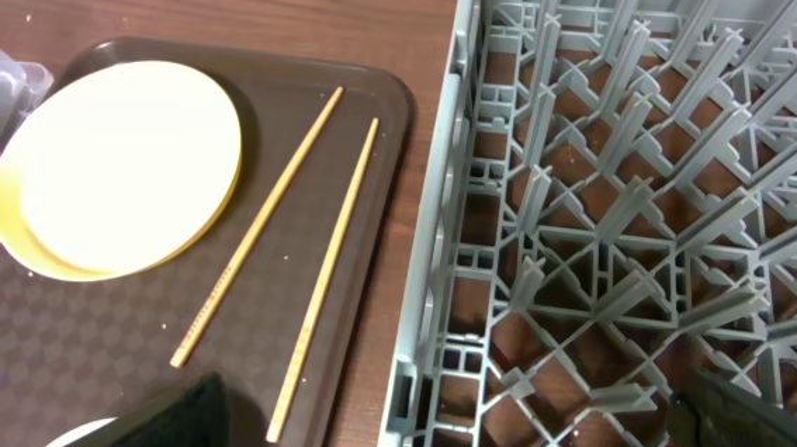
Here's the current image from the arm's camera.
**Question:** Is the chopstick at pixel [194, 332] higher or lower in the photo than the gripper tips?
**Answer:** Higher

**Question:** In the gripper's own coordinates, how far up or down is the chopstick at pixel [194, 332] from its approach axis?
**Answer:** Down: 11.1 centimetres

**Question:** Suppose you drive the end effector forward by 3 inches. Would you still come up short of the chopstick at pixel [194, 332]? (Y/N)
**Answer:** Y

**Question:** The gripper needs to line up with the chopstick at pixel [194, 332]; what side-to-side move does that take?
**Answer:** Left: 17.2 centimetres

